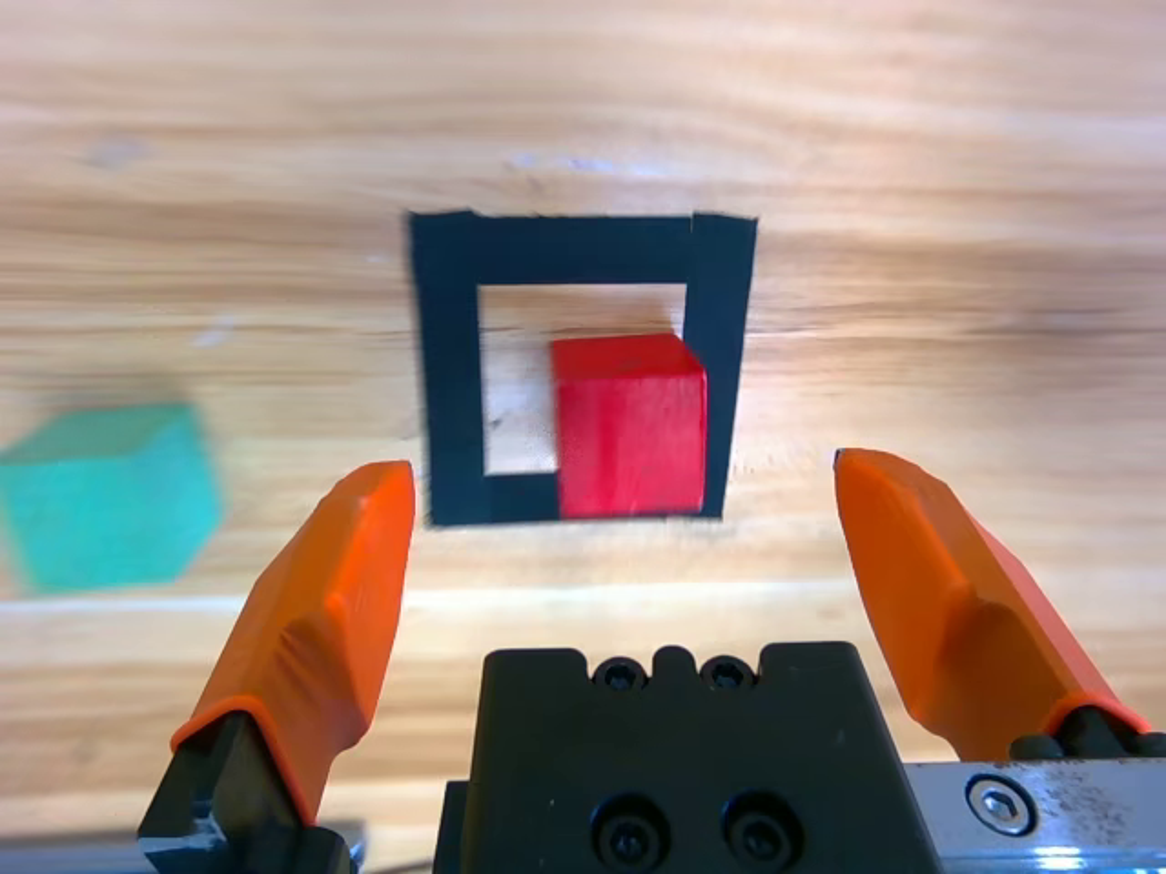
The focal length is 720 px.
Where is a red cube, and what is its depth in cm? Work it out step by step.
Position in the image: (629, 392)
Opposite edges: (557, 429), (705, 422)
Size in the image = √((705 - 557)² + (429 - 422)²) = 148 px
Real size ≈ 3.8 cm
Distance from the camera = focal length × real size / size in the image = 720 × 3.8 / 148 = 18.5 cm
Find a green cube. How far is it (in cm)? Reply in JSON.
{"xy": [112, 501], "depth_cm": 18.9}
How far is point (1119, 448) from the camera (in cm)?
25.5
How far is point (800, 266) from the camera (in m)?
0.219
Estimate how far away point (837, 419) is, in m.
0.241
